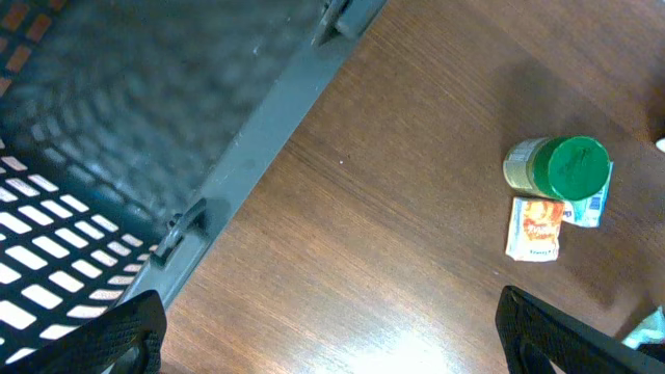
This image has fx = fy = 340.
what's the forward distance to the orange packet from the fingertips along the gripper's axis
Use inches. Roughly is fine. About 11 inches along the axis.
Camera view: the orange packet left or right of the gripper? Right for the orange packet.
